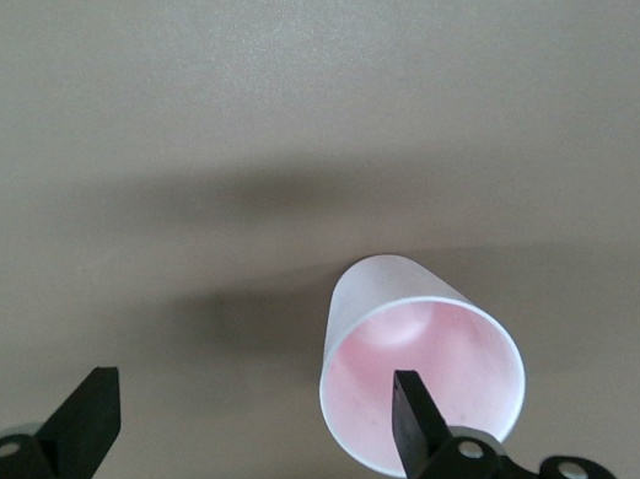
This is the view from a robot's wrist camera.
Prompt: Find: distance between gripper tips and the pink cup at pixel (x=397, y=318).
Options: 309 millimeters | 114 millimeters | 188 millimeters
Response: 114 millimeters

